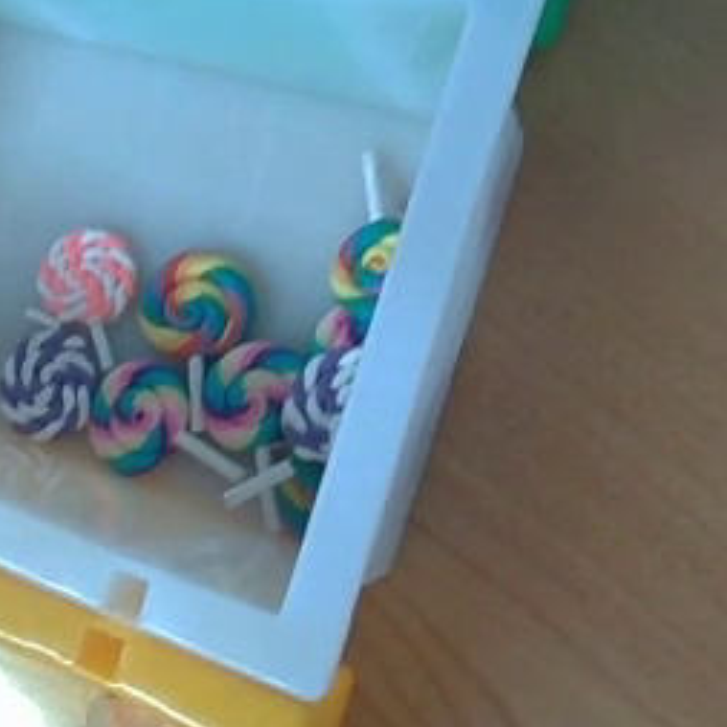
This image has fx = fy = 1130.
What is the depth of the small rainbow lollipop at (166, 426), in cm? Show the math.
Actual size ≈ 2.2 cm
Edges: (165, 460), (170, 365)
Size in pixels = √((170 − 165)² + (460 − 365)²) = 95 px
Distance = focal length × actual size ÷ size in pixels = 1130 × 2.2 ÷ 95 = 26.2 cm
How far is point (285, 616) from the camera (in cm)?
17.1
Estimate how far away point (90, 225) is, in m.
0.277
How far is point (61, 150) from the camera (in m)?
0.283
